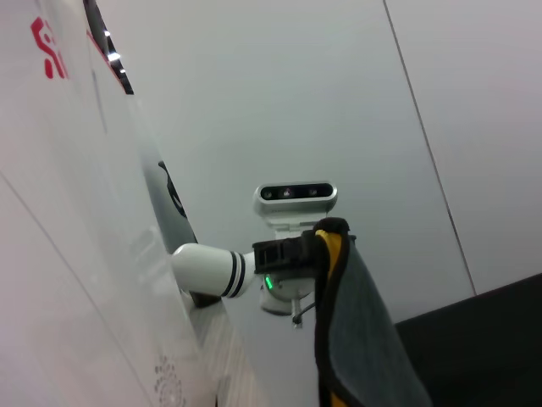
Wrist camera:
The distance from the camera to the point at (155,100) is 808 millimeters.
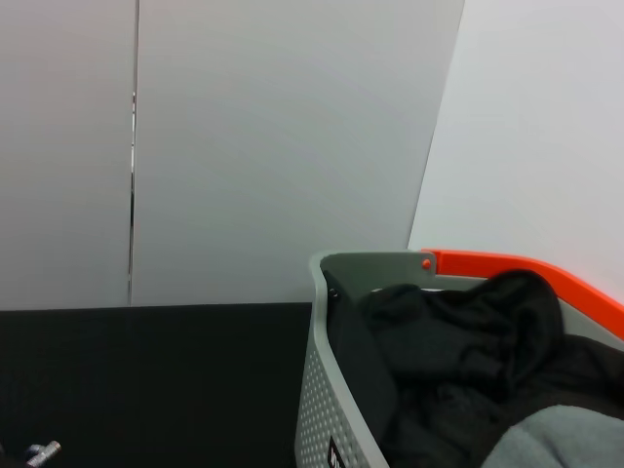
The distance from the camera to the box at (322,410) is 440 millimeters.
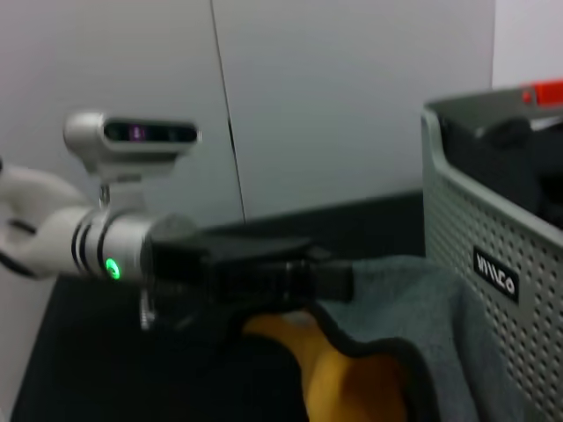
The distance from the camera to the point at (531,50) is 699 millimeters.
